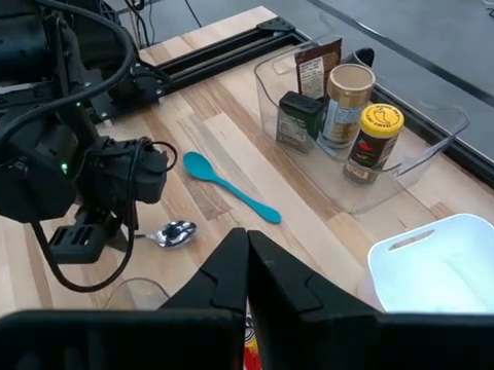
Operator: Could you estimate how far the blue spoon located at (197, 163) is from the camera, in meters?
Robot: Close to 0.519 meters.
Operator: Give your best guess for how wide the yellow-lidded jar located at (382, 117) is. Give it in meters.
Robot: 0.046 meters or so.
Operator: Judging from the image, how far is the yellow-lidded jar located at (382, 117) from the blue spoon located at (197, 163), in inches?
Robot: Around 10.3 inches.
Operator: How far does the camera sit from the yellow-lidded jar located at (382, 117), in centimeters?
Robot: About 39.9 centimeters from the camera.
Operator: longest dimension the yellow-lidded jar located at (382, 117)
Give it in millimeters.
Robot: Approximately 114 millimeters.
